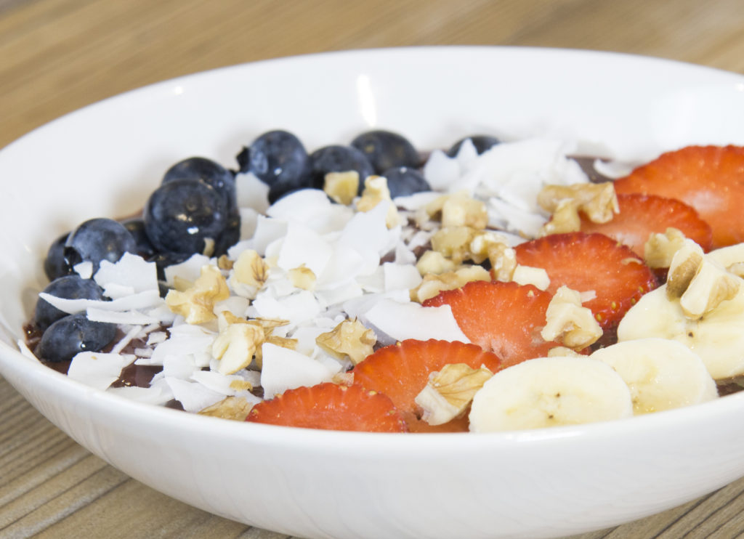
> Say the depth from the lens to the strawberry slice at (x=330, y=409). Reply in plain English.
The camera is 0.240 meters from the strawberry slice at (x=330, y=409).
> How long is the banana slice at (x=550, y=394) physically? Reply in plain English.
I make the banana slice at (x=550, y=394) about 0.028 meters.
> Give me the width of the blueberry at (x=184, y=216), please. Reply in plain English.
Looks like 0.018 meters.
